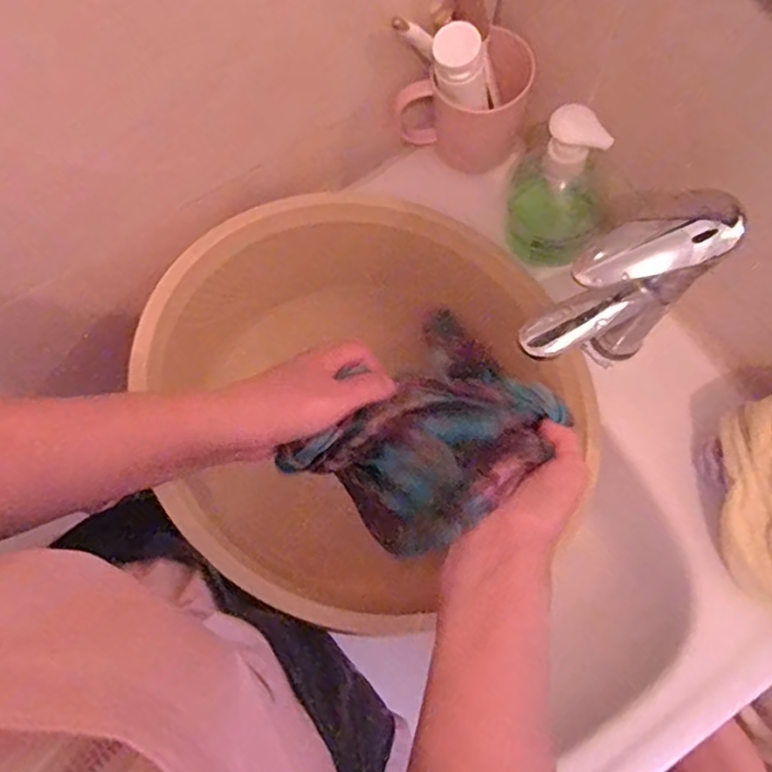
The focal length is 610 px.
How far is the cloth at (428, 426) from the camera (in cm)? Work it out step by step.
Opposite edges: (376, 540), (547, 388)
Actual size ≈ 14.6 cm
Size in the image = sqrt((547 - 376)^2 + (540 - 388)^2) = 229 px
Depth = focal length * actual size / size in the image = 610 * 14.6 / 229 = 38.9 cm
